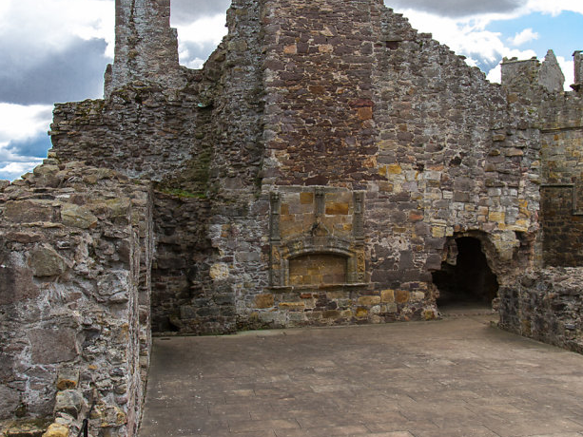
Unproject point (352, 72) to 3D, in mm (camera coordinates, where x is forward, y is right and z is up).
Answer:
(14034, 1249, 2989)

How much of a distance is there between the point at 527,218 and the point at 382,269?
12.1 ft

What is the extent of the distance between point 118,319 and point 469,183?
10.6m

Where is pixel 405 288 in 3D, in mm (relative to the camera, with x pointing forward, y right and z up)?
(14065, 2341, -1429)

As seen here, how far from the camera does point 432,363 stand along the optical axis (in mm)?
9675

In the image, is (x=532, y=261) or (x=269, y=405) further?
(x=532, y=261)

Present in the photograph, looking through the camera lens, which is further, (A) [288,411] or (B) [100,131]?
(B) [100,131]

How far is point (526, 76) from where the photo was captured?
75.1ft

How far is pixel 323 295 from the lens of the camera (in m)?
13.6

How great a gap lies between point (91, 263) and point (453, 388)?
4.73 metres

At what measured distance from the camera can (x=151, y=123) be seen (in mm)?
15250

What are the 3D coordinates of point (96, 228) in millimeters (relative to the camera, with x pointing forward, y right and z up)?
(5650, -1558, -78)

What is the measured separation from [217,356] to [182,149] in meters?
6.05

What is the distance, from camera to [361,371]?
30.2ft

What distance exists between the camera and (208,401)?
309 inches

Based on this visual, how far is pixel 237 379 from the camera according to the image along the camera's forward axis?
8.94 metres

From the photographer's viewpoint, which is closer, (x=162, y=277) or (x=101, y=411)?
(x=101, y=411)

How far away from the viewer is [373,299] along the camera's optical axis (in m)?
13.9

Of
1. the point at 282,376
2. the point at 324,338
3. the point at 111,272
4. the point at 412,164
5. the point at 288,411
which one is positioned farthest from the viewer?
the point at 412,164

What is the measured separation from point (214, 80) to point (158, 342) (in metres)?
6.12

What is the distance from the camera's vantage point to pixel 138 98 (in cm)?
1528

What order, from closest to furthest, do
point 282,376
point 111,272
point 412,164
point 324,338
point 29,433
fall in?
point 29,433 < point 111,272 < point 282,376 < point 324,338 < point 412,164

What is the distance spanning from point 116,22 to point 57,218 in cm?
2203
